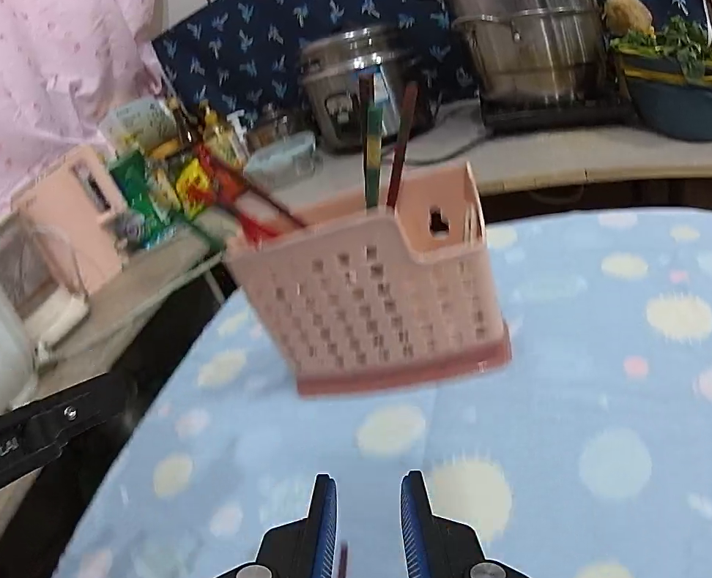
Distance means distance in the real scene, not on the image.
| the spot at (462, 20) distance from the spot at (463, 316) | 63.7 centimeters |
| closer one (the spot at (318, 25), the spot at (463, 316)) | the spot at (463, 316) |
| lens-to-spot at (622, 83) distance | 69.1 centimeters |
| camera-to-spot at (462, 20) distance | 68.9 centimeters |
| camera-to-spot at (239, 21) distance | 105.5 centimeters |
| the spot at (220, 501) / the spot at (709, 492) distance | 34.2 centimeters |
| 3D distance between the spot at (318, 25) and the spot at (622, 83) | 73.1 centimeters |
